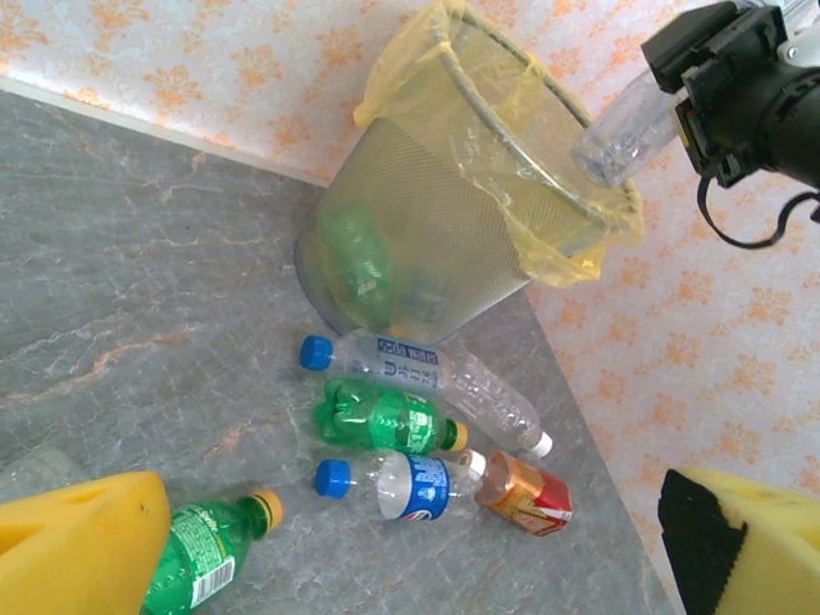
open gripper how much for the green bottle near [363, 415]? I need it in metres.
0.053
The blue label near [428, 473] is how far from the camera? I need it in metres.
0.442
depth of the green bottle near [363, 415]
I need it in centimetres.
44.1
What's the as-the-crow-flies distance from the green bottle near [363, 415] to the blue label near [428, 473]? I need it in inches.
3.0
